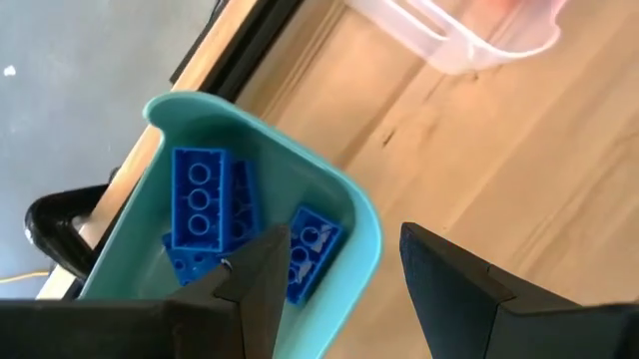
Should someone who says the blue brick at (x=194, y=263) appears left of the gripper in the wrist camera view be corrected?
no

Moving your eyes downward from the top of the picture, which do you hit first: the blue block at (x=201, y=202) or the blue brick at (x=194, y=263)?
the blue block

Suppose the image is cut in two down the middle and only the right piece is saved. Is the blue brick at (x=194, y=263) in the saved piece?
no

